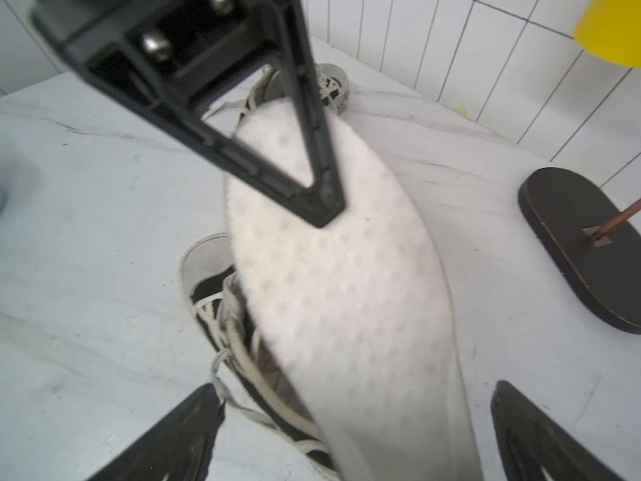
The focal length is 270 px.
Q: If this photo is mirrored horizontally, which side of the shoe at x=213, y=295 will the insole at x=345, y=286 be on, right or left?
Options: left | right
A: left
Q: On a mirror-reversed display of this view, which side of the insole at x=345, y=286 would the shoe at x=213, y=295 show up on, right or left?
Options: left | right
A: right
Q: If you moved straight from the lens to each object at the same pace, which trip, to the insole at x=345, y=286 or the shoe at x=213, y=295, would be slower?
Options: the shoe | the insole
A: the shoe
